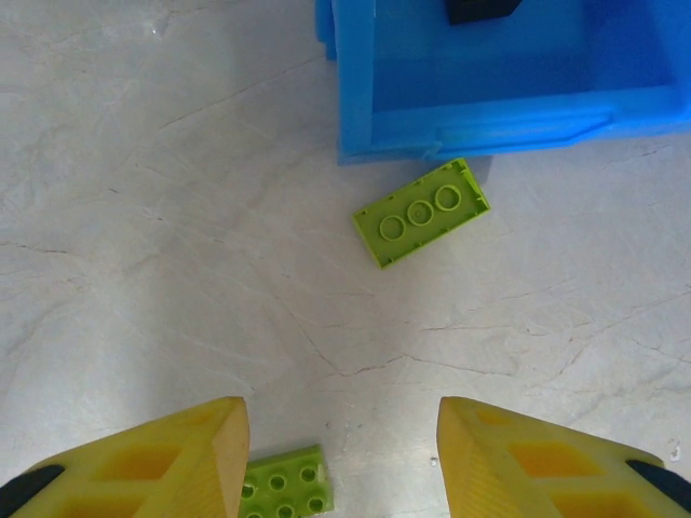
### Could the gripper sweep through the whole right half of the photo and hit the part of the blue tray at 563,72?
Yes.

### For a grab at the centre of this view, which way should the robot correct to get the blue tray at 563,72, left or right?
Right.

